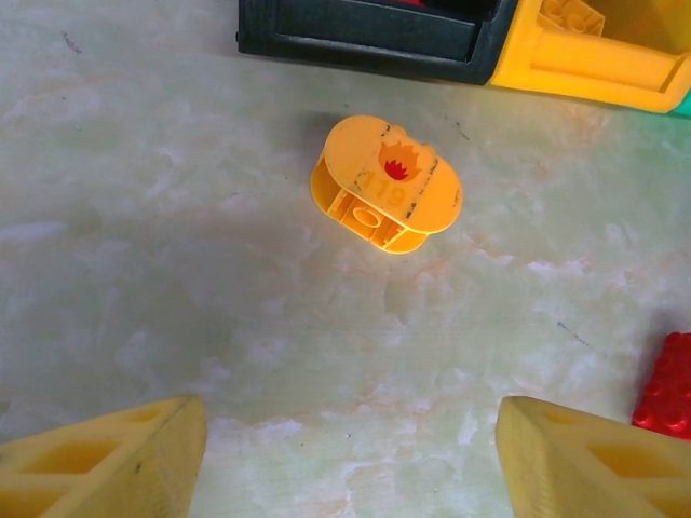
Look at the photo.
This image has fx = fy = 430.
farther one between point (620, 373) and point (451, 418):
point (620, 373)
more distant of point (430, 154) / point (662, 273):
point (662, 273)
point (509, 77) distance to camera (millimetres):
204
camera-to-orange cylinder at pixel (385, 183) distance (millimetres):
172
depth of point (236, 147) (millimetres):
193
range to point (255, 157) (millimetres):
194
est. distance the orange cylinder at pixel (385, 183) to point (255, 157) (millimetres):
64
